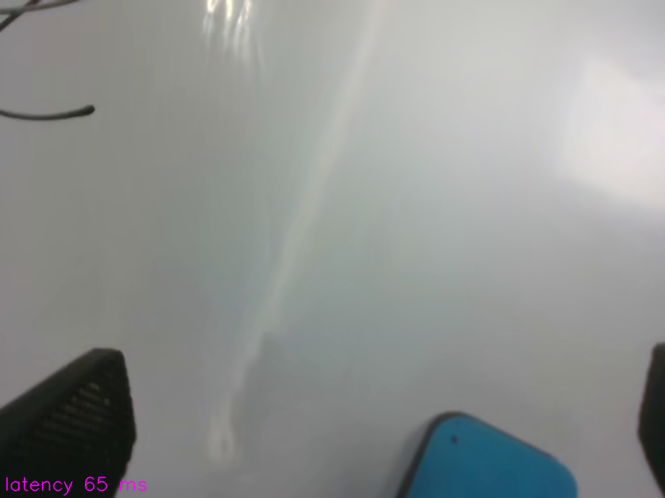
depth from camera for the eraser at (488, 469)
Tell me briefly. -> Approximately 8.4 inches.
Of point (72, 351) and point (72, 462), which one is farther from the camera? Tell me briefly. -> That's point (72, 351).
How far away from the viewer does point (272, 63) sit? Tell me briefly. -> It's 10.2 inches away.
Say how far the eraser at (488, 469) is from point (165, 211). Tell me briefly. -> roughly 7.2 inches
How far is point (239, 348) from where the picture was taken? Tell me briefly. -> Its depth is about 9.2 inches.
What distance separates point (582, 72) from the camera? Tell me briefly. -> Roughly 9.7 inches.
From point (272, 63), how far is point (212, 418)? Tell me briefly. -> It's about 6.8 inches.
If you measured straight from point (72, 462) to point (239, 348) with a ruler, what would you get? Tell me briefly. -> About 6.0 inches, straight-line.
